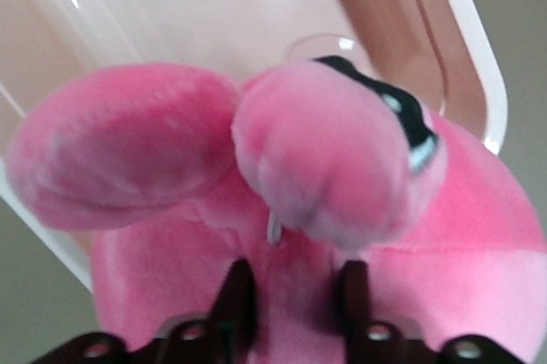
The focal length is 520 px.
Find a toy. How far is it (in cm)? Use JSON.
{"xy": [306, 167], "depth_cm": 12.9}
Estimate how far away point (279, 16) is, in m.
0.379
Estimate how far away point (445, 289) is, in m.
0.153
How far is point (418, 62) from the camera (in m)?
0.383
